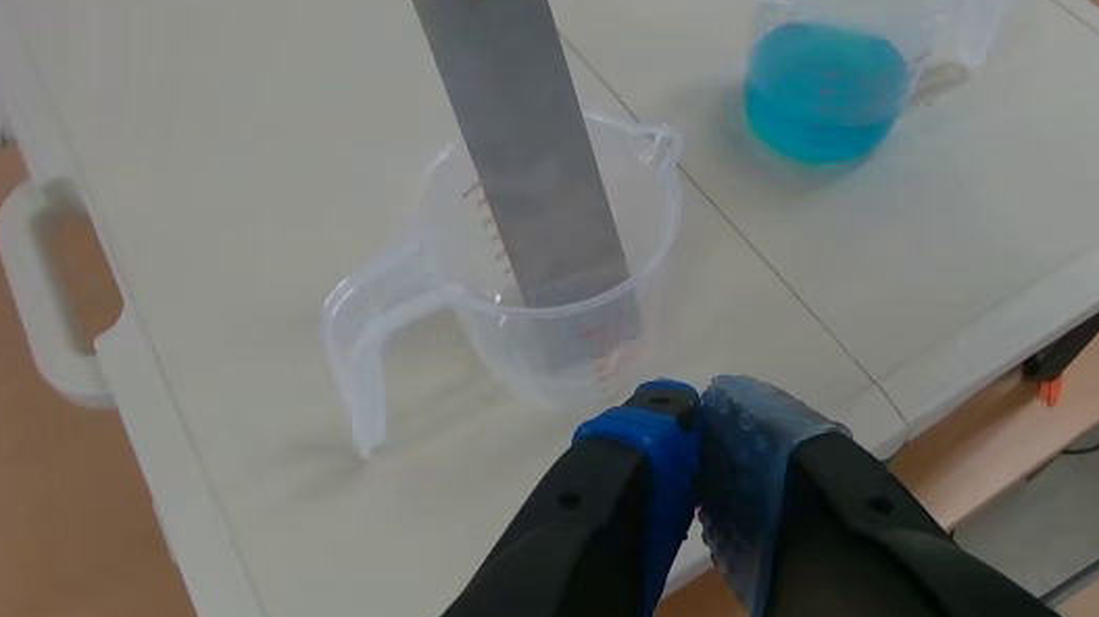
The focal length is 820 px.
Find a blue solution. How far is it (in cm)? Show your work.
Pixel: (824, 90)
Opposite edges: (747, 79), (900, 109)
Size in pixels = sqrt((900 - 747)^2 + (109 - 79)^2) = 156 px
True size: about 7.2 cm
Distance = focal length * true size / size in pixels = 820 * 7.2 / 156 = 37.8 cm
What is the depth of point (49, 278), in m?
0.38
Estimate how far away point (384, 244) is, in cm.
37.7
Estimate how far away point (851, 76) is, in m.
0.35
